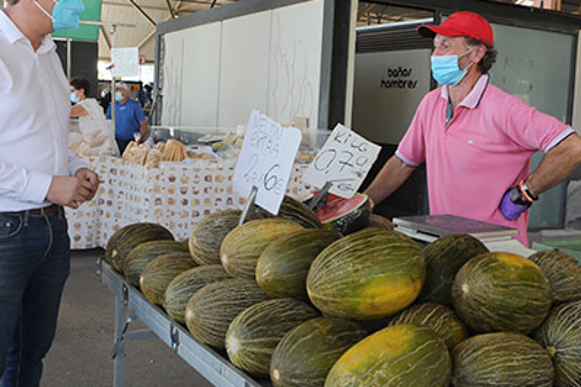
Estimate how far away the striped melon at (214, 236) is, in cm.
186.7
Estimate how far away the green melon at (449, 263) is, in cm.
153.0
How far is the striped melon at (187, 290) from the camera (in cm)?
169.1
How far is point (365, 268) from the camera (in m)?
1.372
